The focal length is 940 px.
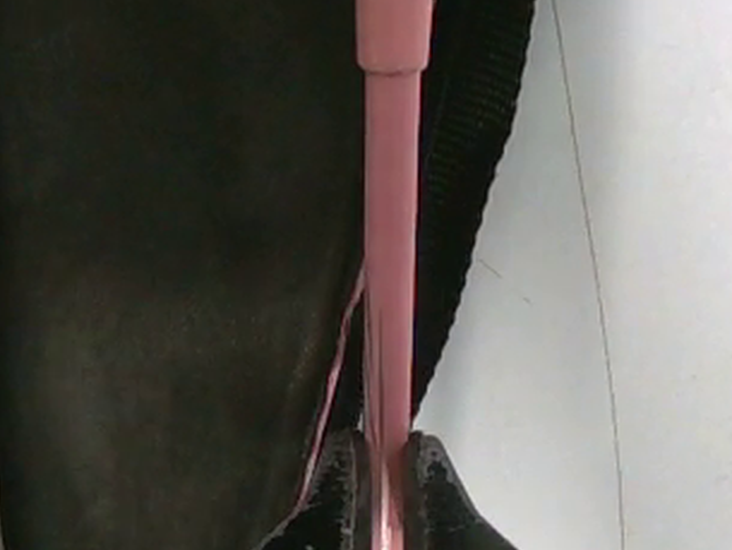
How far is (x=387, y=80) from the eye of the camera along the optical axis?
0.12 metres

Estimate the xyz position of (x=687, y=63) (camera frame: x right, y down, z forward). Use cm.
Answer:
(5.9, -3.9, 17.2)

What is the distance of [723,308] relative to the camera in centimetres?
18.3

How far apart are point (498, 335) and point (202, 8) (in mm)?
89

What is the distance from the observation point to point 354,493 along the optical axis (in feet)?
0.37

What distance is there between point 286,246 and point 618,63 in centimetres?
7.7

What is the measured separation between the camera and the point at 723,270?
18.1cm

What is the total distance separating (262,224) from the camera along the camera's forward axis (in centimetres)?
20.3

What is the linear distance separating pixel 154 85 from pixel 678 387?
0.12 meters

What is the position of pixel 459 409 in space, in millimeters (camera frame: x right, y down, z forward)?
(21, 30, 210)

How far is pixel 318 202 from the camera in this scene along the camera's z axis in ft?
0.65

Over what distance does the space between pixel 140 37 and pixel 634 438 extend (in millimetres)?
129

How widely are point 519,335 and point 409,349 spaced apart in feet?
0.23

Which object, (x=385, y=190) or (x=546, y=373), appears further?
(x=546, y=373)

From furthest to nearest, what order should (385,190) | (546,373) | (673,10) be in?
(546,373), (673,10), (385,190)

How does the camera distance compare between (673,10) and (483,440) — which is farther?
(483,440)

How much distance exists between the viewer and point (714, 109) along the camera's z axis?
17.3cm

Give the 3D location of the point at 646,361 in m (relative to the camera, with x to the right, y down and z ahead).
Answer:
(0.058, 0.018, 0.192)

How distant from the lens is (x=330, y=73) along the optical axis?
186 millimetres

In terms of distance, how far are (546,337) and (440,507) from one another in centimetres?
9.6

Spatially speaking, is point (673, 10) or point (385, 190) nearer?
point (385, 190)

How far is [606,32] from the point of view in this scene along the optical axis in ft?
0.57

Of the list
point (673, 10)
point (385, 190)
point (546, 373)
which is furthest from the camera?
point (546, 373)
